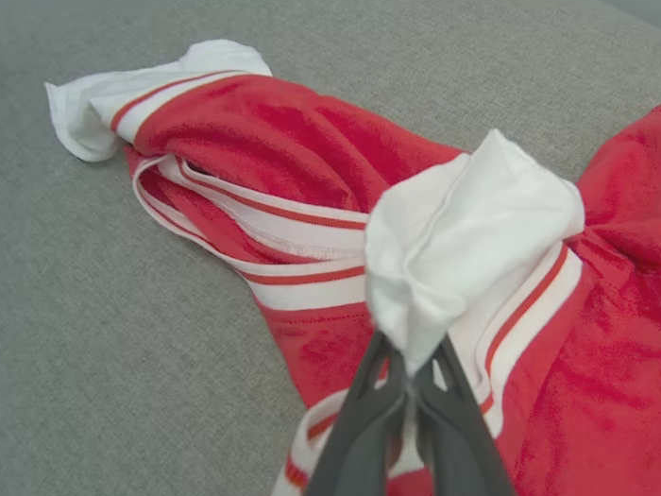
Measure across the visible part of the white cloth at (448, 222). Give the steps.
Physical size ≈ 3.8 cm
Edges: (414, 177), (497, 286)
Apparent size = √((497 − 414)² + (286 − 177)²) = 137 px
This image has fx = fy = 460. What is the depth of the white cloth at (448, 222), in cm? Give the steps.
Distance = focal length × physical size ÷ apparent size = 460 × 3.8 ÷ 137 = 12.8 cm
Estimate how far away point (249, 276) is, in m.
0.199
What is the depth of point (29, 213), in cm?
24.2
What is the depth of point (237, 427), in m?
0.192
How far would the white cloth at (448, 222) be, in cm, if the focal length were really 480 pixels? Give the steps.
Distance = focal length × physical size ÷ apparent size = 480 × 3.8 ÷ 137 = 13.3 cm
